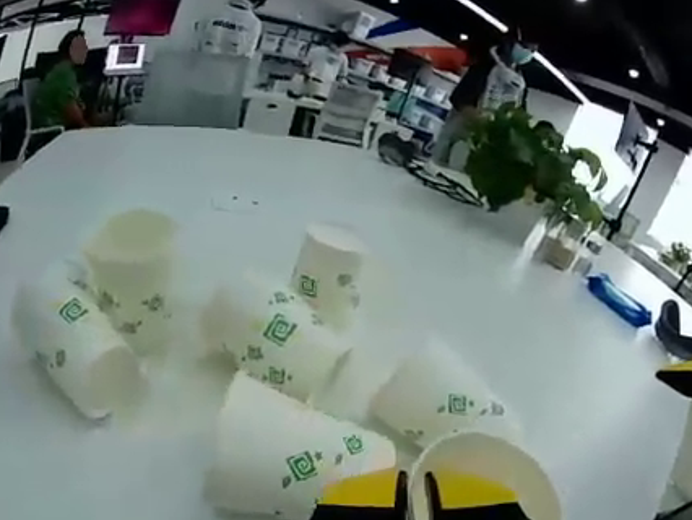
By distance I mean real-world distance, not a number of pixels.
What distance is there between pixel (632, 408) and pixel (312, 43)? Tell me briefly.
Pixel (632, 408) and pixel (312, 43) sit about 5.71 m from each other.

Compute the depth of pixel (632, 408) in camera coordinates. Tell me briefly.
The scene depth at pixel (632, 408) is 0.28 m.

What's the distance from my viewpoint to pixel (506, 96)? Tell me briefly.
In camera coordinates, pixel (506, 96) has a depth of 1.50 m.

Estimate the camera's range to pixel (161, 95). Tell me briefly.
Pixel (161, 95) appears at a camera distance of 1.21 m.

